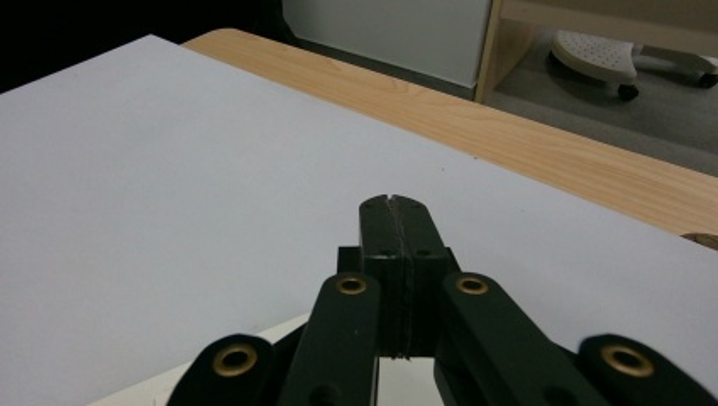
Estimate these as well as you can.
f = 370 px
Query: Give the depth of the surface at 317,246 relative to the camera. In cm, please.
Result: about 20 cm
Query: What's the depth to the surface at 535,183? In cm, please.
Result: about 23 cm
Query: Which is the more distant of the surface at 375,251 and the surface at 138,181?
Result: the surface at 138,181
Query: How far is the surface at 200,251 from where the picture was taken? In cm, please.
Result: about 21 cm
